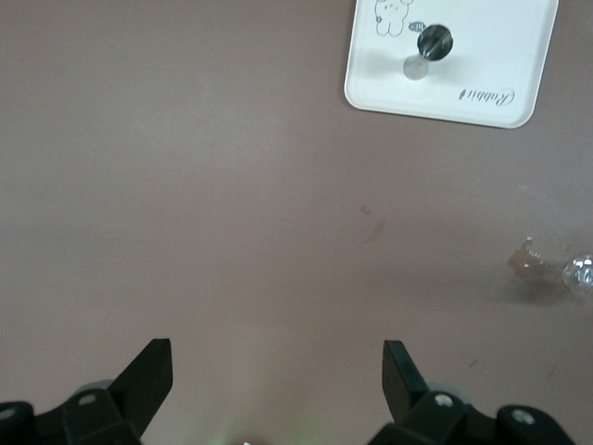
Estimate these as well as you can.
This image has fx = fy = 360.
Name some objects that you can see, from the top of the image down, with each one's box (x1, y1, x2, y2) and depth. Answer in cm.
white rectangular tray: [345, 0, 558, 128], 57.9 cm
clear wine glass: [508, 237, 593, 299], 61.6 cm

